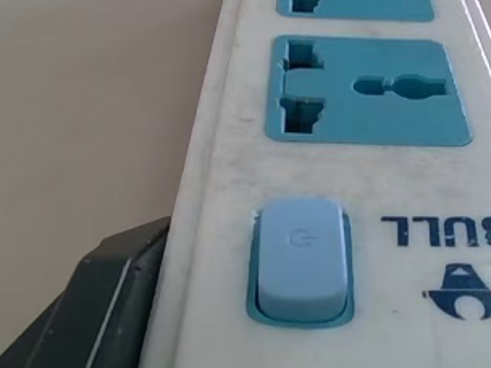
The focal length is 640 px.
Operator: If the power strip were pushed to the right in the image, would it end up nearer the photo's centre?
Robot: no
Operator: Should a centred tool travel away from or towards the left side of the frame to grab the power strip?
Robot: away from
